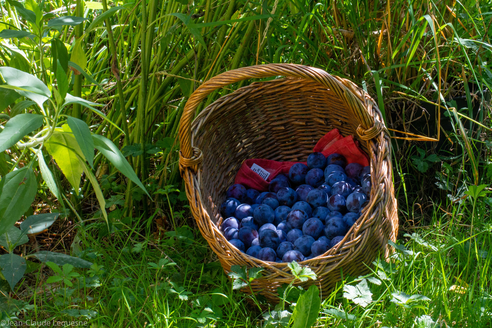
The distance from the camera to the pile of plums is 37.5 inches.
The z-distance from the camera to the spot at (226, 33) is 40.5 inches.
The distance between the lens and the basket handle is 33.8 inches.
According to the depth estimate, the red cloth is 43.8 inches from the camera.
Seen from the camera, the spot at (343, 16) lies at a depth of 40.0 inches.
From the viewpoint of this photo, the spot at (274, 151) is 45.2 inches away.
